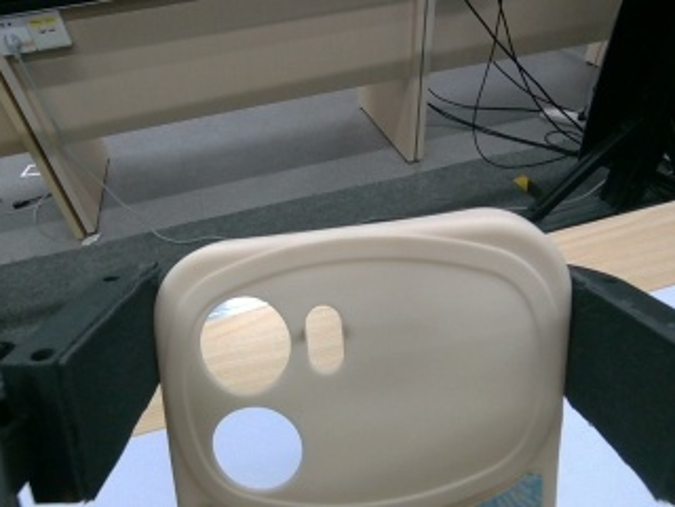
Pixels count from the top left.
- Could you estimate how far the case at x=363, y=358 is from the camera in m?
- Around 0.09m
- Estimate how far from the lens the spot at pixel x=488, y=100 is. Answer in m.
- Around 2.03m
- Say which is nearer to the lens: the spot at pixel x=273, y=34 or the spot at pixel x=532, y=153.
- The spot at pixel x=273, y=34
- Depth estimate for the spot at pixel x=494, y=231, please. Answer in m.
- Around 0.09m
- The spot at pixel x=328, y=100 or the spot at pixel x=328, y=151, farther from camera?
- The spot at pixel x=328, y=100
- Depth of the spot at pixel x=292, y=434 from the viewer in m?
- Around 0.27m
